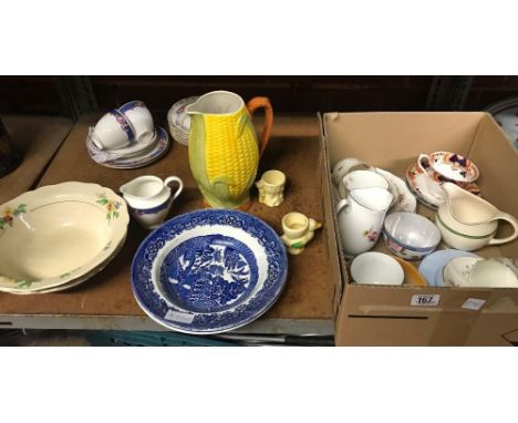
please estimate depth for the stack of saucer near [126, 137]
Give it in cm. About 115.2 cm
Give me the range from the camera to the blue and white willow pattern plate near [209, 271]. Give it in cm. About 97.7 cm
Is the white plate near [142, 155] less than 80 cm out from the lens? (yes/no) No
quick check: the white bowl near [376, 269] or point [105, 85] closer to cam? The white bowl near [376, 269]
